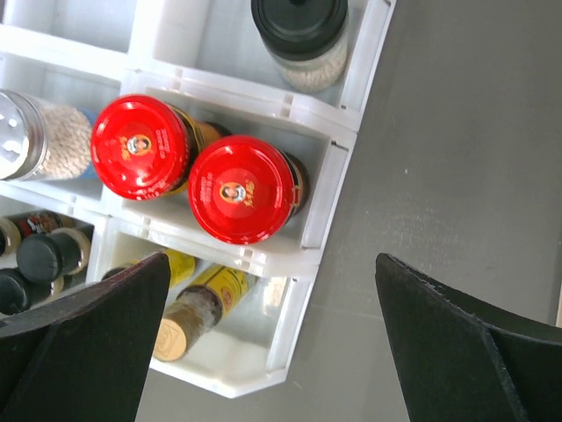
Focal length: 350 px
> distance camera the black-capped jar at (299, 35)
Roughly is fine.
9 in
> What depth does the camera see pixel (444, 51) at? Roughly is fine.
12 in
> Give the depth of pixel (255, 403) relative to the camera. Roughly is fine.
15 in
